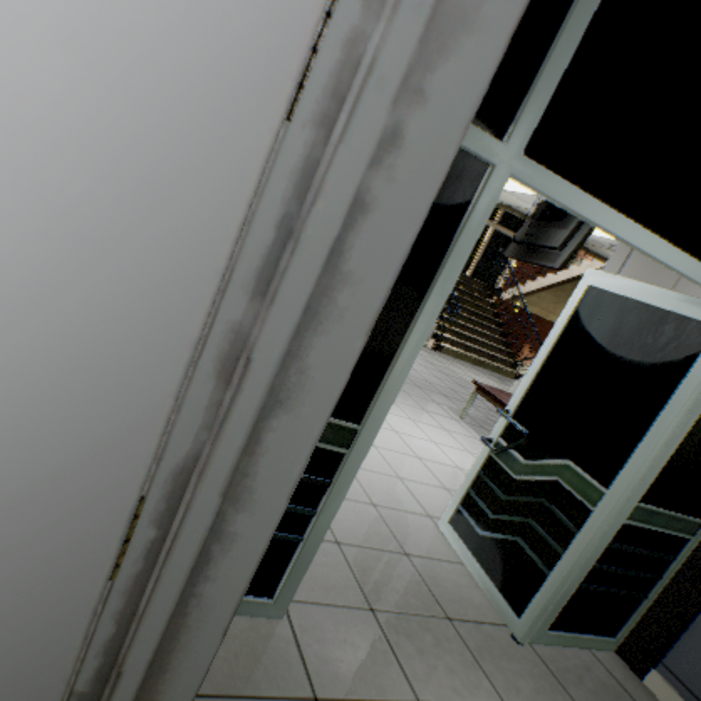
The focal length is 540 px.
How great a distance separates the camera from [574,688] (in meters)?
2.81

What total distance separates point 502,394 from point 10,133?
22.6 ft

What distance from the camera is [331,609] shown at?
8.17ft

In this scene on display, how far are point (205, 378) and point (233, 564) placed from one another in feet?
1.25

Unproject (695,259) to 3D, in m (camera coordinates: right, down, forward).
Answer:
(1.37, -0.36, 2.35)

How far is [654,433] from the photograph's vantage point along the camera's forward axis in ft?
8.95

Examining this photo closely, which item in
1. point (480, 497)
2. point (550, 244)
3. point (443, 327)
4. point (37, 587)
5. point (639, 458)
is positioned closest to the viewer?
point (37, 587)

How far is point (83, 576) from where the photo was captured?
2.56 feet

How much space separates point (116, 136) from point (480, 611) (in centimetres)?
318

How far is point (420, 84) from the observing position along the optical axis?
77 centimetres

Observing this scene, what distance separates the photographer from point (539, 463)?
327 centimetres

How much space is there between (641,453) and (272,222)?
2.59 m

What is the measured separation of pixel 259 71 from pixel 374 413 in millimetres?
1537

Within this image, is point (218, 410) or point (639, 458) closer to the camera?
point (218, 410)

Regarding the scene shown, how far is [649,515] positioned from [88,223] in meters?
3.16

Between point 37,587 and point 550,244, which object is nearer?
point 37,587

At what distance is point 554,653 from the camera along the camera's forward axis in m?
3.03

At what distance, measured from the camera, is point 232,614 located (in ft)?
3.26

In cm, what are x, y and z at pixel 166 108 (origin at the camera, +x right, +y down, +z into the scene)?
(-22, -28, 63)

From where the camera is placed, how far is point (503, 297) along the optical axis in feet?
51.3

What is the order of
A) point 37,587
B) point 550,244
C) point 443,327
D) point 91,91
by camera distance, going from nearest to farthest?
1. point 91,91
2. point 37,587
3. point 550,244
4. point 443,327

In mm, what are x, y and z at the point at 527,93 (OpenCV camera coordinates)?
(551, -813, 1836)
